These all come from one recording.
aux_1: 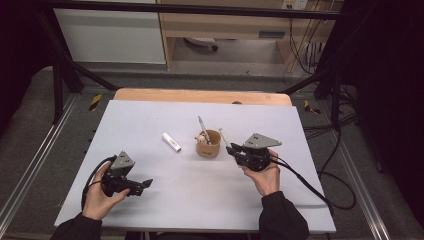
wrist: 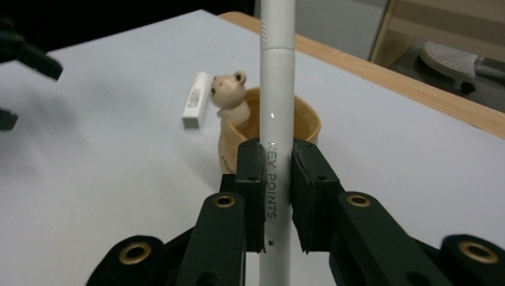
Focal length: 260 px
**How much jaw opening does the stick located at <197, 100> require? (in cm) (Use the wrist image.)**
2.2 centimeters

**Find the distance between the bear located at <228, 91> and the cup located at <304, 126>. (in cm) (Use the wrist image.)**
7.1 centimeters

